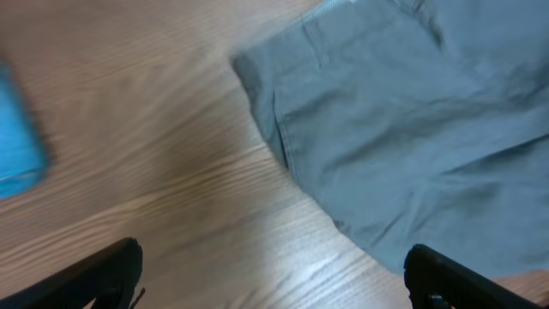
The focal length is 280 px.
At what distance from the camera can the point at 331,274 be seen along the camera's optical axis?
1.160 feet

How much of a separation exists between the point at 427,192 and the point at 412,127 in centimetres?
8.7

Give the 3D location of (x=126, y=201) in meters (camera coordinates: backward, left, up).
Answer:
(-0.314, 0.169, -0.052)

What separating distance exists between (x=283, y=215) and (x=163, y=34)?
0.242 m

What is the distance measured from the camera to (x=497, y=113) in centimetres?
34.7

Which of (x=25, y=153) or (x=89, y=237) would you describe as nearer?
(x=25, y=153)

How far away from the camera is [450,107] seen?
33.9 centimetres

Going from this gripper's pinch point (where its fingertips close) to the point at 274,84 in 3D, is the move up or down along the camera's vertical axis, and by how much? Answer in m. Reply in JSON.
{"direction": "up", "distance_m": 0.113}

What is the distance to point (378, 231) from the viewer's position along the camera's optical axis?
352 millimetres

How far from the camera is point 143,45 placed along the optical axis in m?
0.295

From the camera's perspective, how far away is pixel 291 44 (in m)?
0.310

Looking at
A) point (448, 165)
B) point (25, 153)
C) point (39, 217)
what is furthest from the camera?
point (448, 165)

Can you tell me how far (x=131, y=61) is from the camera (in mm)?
295

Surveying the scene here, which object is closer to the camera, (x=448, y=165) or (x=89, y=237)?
(x=89, y=237)

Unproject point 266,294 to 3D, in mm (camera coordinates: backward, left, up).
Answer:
(-348, 11, -175)

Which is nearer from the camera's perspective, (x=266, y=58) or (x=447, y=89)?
(x=266, y=58)

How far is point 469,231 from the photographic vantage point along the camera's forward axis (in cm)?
36.5

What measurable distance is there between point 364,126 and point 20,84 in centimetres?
37.7

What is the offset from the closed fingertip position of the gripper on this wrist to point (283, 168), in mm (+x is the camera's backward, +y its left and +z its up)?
(-233, -11, 18)

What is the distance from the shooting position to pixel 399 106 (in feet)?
1.092

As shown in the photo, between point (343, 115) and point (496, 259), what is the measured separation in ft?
0.965

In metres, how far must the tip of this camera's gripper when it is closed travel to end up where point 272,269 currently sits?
0.271

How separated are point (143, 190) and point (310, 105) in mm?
214

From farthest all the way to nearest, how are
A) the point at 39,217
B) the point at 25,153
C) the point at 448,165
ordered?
the point at 448,165 → the point at 39,217 → the point at 25,153

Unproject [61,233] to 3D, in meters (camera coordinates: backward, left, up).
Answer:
(-0.312, 0.242, -0.089)

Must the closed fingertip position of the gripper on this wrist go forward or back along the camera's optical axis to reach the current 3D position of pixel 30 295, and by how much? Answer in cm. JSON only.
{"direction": "back", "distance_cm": 3.8}

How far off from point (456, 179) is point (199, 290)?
1.153 feet
